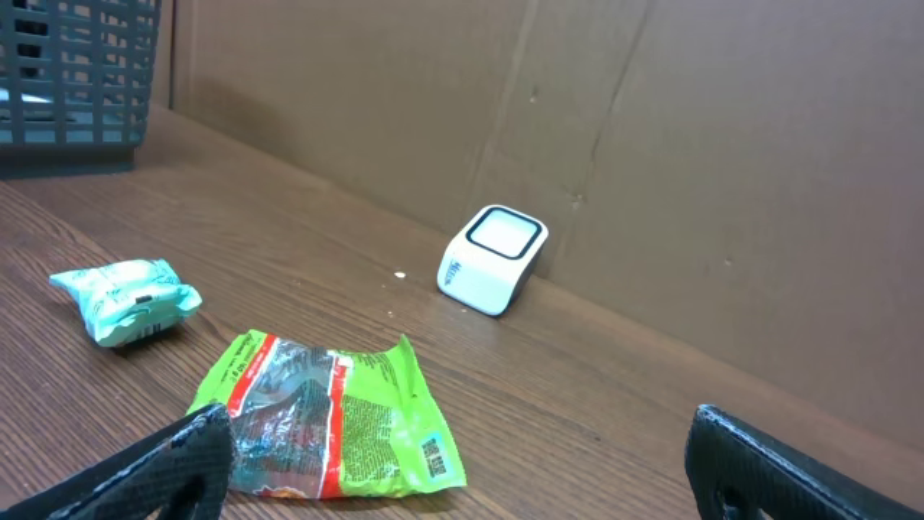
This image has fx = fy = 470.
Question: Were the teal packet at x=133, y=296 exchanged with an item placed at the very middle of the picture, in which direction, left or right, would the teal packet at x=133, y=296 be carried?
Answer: right

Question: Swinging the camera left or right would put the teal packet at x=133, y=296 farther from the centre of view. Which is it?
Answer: right

